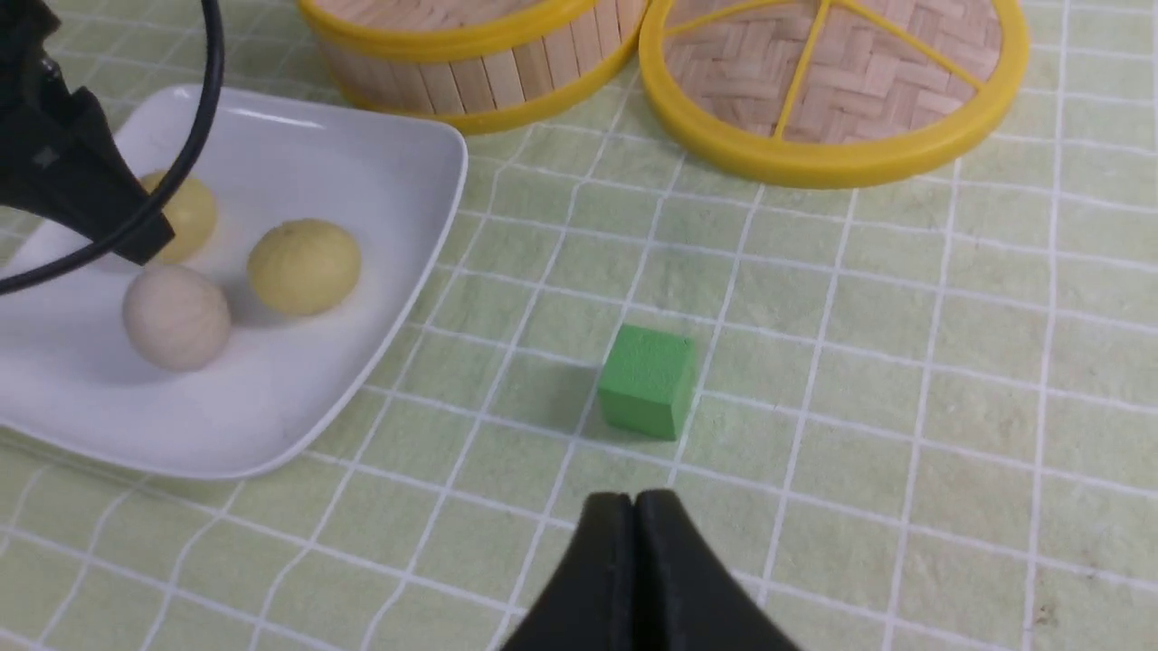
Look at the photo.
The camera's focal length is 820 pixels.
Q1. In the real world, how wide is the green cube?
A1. I'd put it at 4.2cm.

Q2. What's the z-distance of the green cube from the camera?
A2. That's 35.9cm.

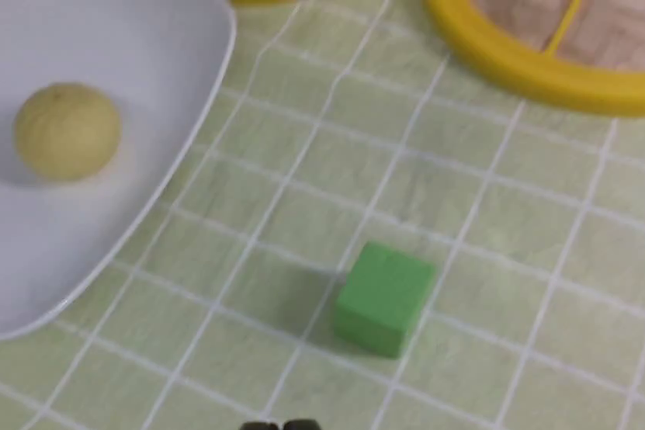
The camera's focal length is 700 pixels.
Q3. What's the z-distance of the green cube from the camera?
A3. That's 31.7cm.

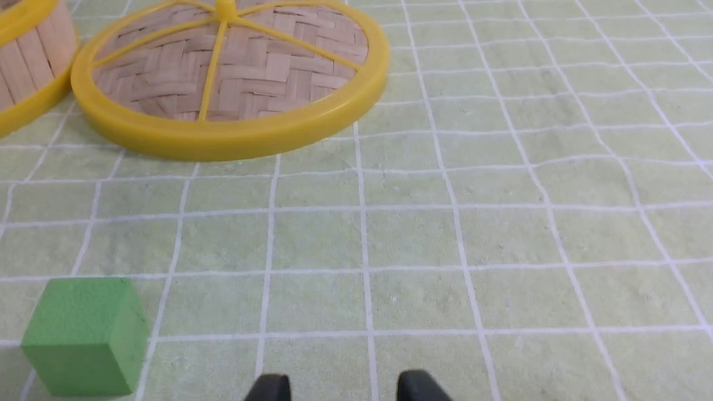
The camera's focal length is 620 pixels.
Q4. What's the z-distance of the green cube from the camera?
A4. That's 23.8cm.

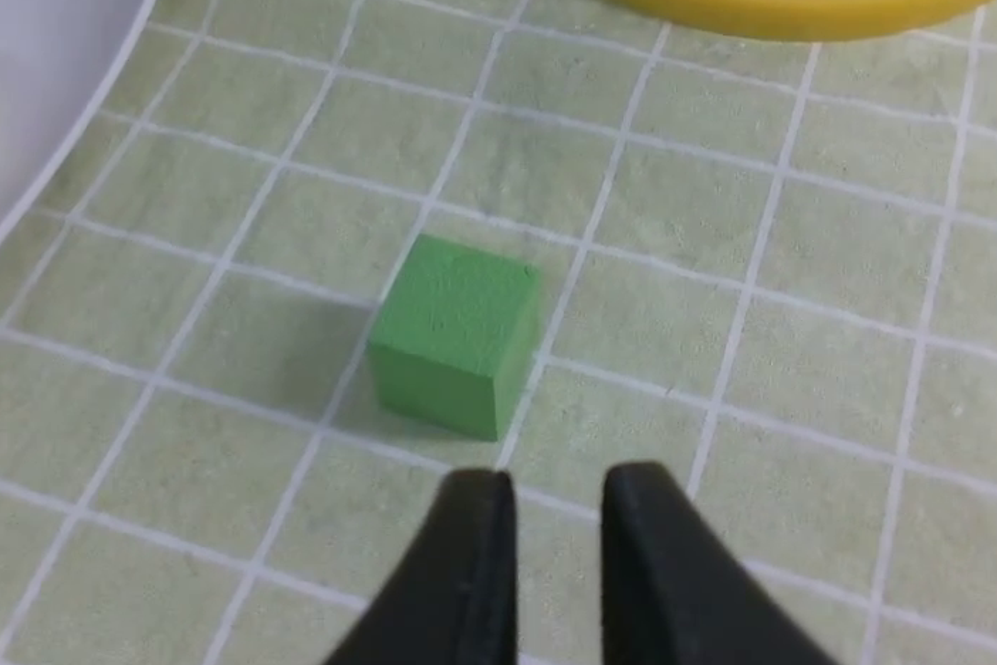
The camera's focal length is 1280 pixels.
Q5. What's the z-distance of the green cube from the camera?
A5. That's 31.7cm.

